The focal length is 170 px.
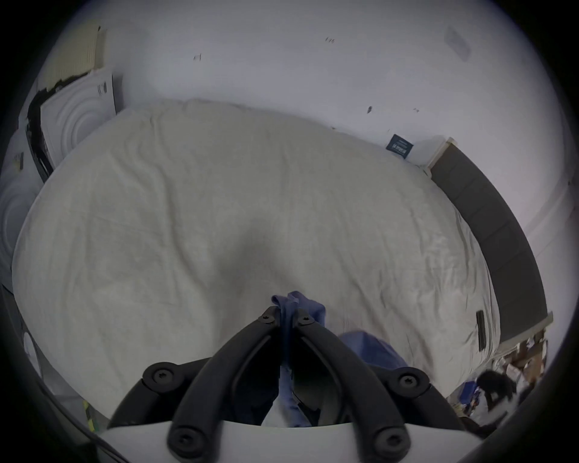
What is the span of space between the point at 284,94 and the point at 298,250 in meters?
0.853

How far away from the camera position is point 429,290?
1.163ft

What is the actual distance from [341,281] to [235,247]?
19.1 cm

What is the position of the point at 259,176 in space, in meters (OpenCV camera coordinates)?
(-0.075, -0.138, 0.408)

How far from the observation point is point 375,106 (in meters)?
0.699

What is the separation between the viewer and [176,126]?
472mm

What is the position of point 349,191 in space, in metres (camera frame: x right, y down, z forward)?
(0.193, -0.133, 0.523)

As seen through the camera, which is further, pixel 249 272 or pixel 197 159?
pixel 197 159

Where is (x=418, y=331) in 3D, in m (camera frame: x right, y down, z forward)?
(0.280, 0.216, 0.263)

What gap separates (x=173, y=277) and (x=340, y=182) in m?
0.528

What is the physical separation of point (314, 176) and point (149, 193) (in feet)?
1.450

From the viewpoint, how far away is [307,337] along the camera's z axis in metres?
0.072

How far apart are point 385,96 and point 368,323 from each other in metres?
1.055

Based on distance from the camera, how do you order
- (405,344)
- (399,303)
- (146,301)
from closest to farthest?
(146,301) < (405,344) < (399,303)

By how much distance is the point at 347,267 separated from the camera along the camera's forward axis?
1.030ft

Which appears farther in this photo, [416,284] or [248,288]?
[416,284]

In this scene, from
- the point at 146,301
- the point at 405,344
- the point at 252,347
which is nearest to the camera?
the point at 252,347

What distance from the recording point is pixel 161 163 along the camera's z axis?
31.9cm

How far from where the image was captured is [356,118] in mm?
768

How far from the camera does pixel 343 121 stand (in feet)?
2.603

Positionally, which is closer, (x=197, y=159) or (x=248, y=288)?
(x=248, y=288)

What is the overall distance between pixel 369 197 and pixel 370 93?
0.645m

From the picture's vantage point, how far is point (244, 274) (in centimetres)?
23.8
